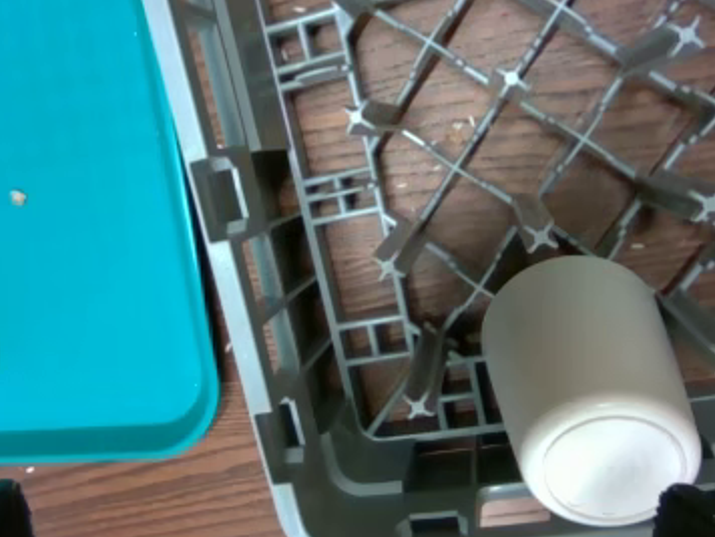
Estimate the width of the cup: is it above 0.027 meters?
yes
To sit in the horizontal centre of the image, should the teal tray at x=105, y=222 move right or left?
right
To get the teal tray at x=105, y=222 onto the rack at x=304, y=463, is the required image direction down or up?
down
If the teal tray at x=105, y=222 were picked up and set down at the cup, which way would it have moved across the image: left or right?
right
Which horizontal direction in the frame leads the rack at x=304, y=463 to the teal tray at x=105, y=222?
left
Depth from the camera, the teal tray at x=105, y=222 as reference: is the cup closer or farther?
closer
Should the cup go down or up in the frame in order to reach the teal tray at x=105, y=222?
up
